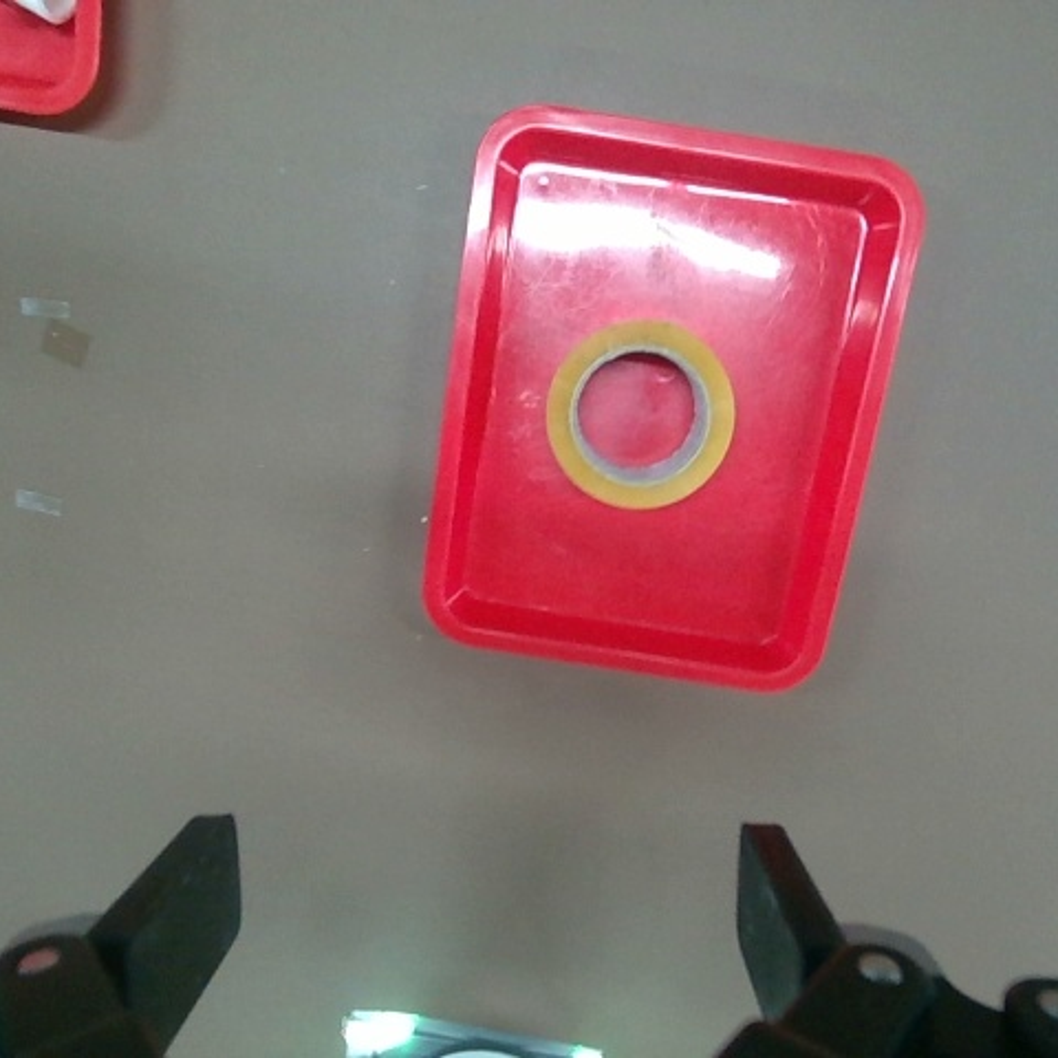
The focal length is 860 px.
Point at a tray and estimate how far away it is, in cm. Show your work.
Location: (682, 296)
Opposite edges: (625, 667), (709, 133)
Apparent span = sqrt((709 - 625)^2 + (667 - 133)^2) = 541 px
Actual span: about 32.8 cm
Distance = focal length * actual span / apparent span = 860 * 32.8 / 541 = 52.1 cm
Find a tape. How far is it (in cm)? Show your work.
Location: (651, 486)
Opposite edges: (547, 414), (735, 414)
Apparent span = 735 - 547 = 188 px
Actual span: about 11.9 cm
Distance = focal length * actual span / apparent span = 860 * 11.9 / 188 = 54.4 cm
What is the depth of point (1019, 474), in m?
0.548
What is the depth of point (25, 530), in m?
0.585
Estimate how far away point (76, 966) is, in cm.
10.7
